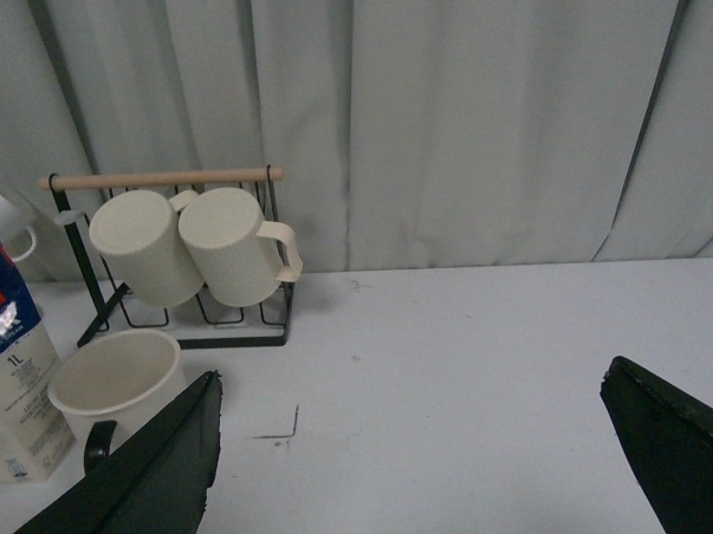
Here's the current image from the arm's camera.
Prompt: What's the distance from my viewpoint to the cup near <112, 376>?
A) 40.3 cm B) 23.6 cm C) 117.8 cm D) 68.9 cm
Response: A

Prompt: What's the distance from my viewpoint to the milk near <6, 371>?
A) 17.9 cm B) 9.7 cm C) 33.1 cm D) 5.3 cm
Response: C

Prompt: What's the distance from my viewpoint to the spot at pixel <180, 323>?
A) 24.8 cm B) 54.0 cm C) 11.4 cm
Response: B

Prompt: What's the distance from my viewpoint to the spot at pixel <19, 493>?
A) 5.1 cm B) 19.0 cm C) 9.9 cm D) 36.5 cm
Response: D

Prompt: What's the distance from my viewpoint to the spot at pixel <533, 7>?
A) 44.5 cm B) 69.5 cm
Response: A

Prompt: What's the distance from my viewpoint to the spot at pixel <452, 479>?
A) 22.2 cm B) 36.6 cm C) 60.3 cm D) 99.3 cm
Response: B

